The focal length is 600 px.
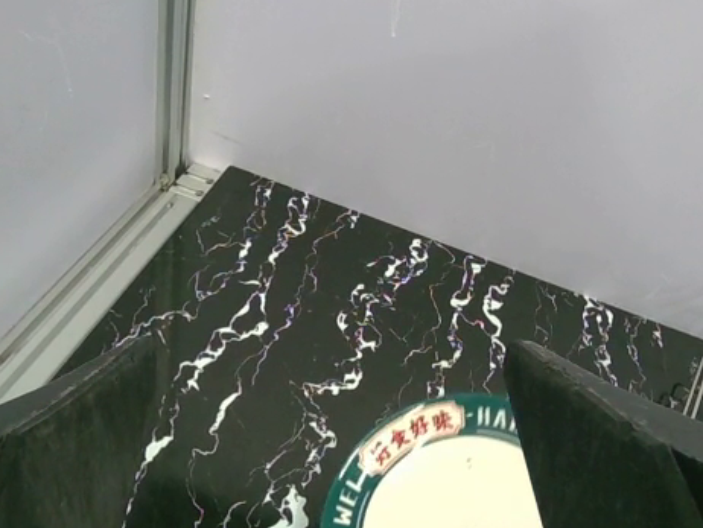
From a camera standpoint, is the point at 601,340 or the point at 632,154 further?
the point at 601,340

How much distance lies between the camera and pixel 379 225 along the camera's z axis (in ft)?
2.527

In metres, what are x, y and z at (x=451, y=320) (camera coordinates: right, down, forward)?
(0.113, 0.064, 0.676)

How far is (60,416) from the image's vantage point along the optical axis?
0.316 ft

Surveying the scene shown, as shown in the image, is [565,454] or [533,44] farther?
[533,44]

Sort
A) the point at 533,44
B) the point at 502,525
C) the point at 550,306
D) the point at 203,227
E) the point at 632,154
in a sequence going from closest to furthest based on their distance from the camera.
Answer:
the point at 502,525 → the point at 533,44 → the point at 632,154 → the point at 203,227 → the point at 550,306

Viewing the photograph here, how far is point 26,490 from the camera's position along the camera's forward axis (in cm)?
8.6

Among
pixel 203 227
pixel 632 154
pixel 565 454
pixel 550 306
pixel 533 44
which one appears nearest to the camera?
pixel 565 454

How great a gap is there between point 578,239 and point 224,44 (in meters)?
0.477

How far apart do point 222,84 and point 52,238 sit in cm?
27.2

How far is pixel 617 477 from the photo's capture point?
94mm

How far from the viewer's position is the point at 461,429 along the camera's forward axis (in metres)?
0.426

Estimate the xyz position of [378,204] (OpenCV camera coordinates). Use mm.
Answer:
(34, -76, 768)

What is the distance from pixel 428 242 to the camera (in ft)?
2.528

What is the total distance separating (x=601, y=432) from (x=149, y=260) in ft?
1.951

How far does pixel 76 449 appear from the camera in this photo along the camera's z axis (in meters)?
0.103

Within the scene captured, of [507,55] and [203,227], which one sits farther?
[203,227]

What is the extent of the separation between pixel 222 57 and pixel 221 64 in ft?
0.035

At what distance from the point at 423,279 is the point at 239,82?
1.054ft

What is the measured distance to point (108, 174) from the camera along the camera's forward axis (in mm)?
654

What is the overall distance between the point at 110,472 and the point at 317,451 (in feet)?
1.370

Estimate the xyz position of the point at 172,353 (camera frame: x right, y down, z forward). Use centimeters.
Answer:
(-16.9, 8.5, 55.4)

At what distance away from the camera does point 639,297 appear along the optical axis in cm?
74.8
